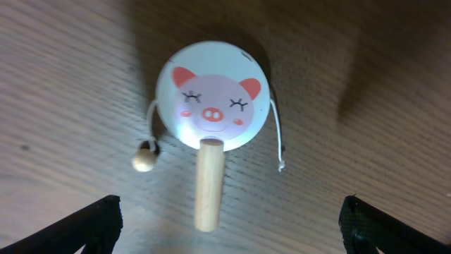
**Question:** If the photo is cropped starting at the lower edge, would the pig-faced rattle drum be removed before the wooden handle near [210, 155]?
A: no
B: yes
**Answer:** A

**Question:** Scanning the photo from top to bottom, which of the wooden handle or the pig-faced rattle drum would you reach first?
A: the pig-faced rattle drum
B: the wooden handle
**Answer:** A

